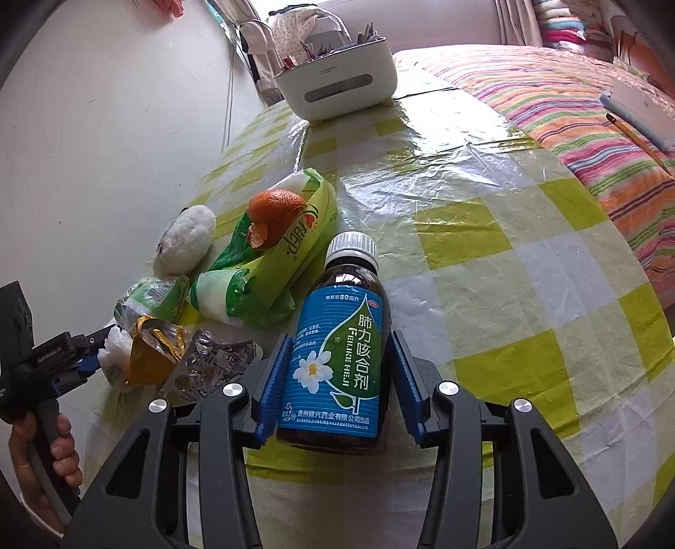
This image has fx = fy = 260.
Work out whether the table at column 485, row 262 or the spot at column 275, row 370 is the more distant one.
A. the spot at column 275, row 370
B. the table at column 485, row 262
B.
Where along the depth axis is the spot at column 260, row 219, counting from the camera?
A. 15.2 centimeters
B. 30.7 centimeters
A.
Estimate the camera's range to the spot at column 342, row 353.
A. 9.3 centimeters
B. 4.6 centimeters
A.
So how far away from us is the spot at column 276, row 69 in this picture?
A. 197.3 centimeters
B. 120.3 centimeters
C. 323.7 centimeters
B.
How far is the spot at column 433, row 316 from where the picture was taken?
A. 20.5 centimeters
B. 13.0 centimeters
B.
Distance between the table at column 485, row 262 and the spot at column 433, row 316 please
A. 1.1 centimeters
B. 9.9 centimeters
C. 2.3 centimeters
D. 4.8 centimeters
D.
